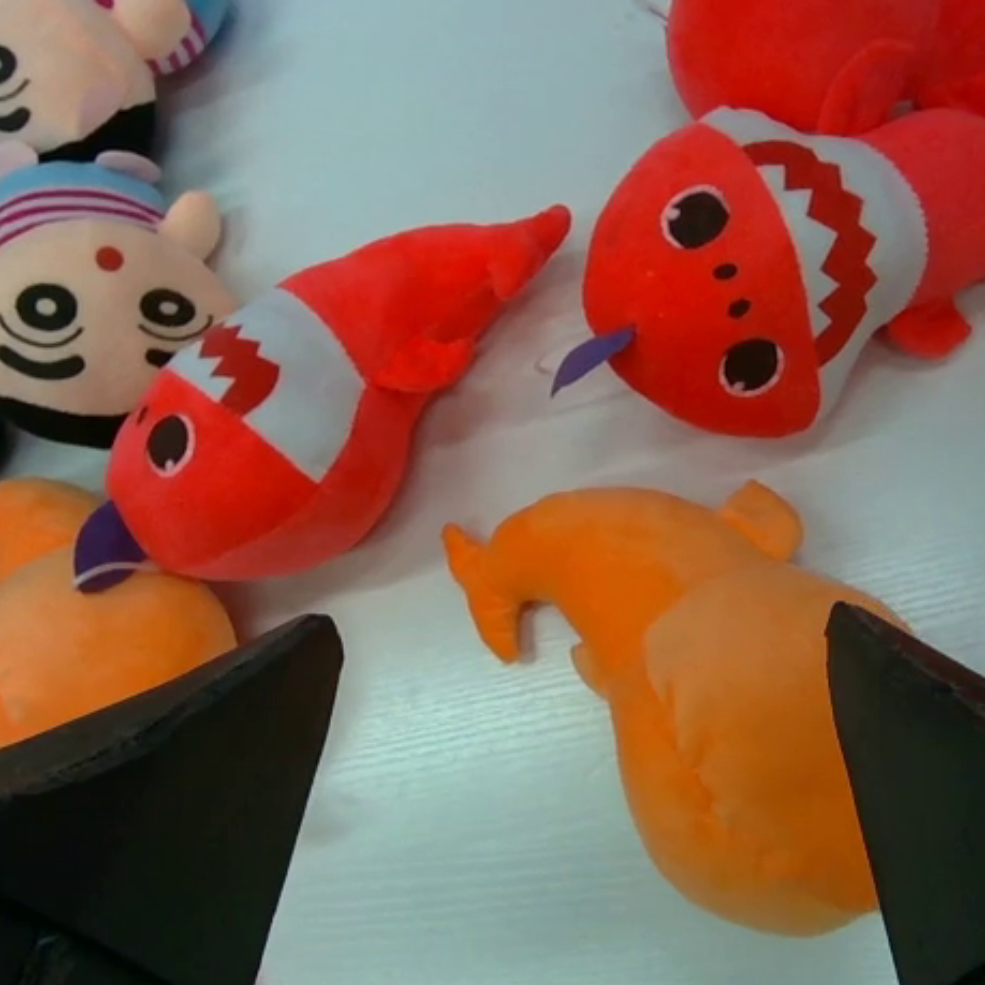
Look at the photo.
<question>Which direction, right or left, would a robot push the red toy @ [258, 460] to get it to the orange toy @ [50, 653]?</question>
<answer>left</answer>
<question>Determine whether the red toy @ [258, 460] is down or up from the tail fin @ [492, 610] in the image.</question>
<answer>up</answer>
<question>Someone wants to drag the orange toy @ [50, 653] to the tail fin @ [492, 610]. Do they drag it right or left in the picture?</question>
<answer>right</answer>
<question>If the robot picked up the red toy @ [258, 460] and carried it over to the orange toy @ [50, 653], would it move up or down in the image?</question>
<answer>down</answer>
